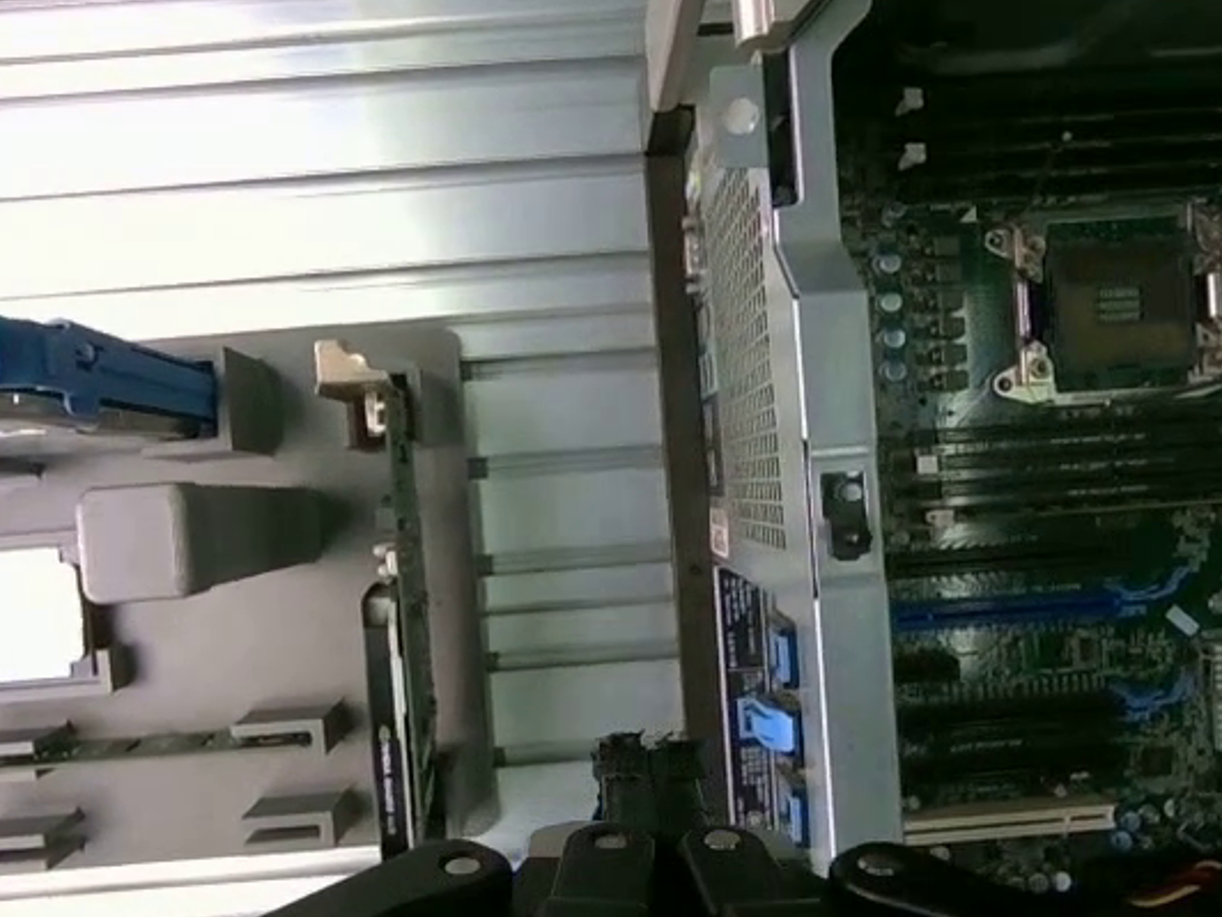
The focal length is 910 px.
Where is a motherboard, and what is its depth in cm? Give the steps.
Pixel: (1092, 251)
Edge pixels: (1085, 72), (1085, 885)
Apparent size = 885 - 72 = 813 px
Real size ≈ 31.8 cm
Depth = focal length * real size / apparent size = 910 * 31.8 / 813 = 35.6 cm
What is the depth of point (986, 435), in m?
0.351
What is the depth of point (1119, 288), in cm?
35.0
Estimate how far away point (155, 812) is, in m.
0.365
